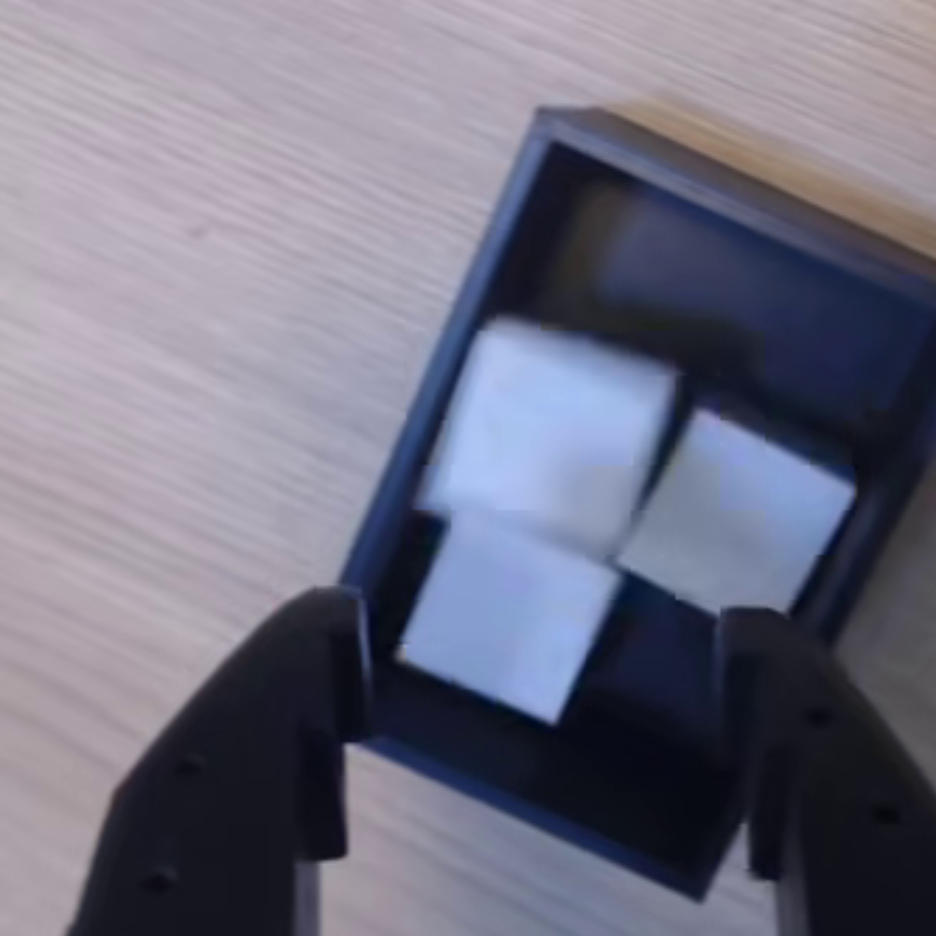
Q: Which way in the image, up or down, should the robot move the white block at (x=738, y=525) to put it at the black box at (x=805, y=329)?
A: up
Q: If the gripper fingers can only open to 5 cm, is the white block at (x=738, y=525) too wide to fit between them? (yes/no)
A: no
